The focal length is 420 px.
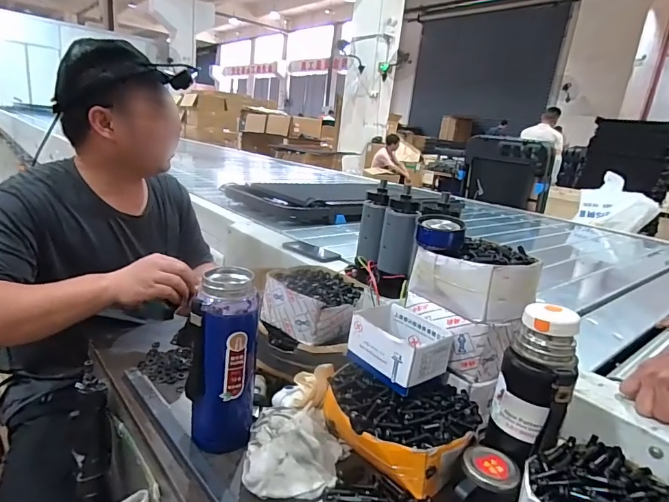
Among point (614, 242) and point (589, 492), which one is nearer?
point (589, 492)

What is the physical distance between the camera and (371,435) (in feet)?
1.62

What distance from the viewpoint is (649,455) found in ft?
1.87

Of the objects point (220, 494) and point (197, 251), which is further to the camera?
point (197, 251)

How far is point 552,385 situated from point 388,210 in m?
0.51

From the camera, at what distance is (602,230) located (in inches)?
85.63

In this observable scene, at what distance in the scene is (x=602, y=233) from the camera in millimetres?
2170

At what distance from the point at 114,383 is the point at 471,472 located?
0.52 m

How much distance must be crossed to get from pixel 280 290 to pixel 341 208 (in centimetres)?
94.1

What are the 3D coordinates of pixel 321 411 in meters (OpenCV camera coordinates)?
(-0.020, 0.222, 0.585)

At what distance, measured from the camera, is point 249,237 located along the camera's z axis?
1.28m

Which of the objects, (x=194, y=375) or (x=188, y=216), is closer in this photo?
(x=194, y=375)

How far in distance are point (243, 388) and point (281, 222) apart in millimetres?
1005

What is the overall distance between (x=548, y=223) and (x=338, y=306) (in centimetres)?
195.6

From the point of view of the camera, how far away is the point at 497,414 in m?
0.52

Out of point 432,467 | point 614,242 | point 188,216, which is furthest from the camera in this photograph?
point 614,242

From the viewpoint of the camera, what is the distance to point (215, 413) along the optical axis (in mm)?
520

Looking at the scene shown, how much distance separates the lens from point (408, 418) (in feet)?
1.68

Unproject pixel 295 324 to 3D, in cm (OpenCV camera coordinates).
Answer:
(-6.4, 11.8, 68.2)

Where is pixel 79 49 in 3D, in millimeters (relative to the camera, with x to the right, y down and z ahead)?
(-532, -419, 853)

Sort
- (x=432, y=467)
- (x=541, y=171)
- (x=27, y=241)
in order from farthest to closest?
(x=541, y=171) > (x=27, y=241) > (x=432, y=467)

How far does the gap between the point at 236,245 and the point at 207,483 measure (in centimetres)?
94.7

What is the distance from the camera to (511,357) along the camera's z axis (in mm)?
508
